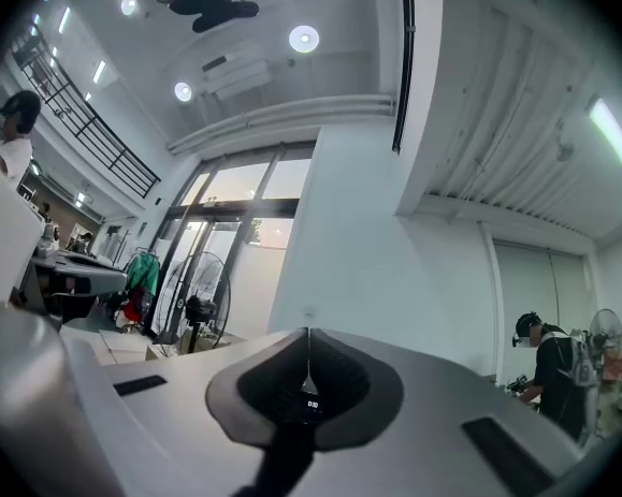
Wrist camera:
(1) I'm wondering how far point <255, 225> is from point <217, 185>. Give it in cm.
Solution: Approx. 182.6 centimetres
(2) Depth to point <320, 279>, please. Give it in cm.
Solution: Approx. 161.1 centimetres
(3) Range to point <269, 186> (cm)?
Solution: Approx. 286.3 centimetres
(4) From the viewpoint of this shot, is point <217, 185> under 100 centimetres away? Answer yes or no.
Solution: No
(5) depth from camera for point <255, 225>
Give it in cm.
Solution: Approx. 252.7 centimetres
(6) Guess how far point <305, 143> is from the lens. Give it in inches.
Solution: Approx. 129.5 inches
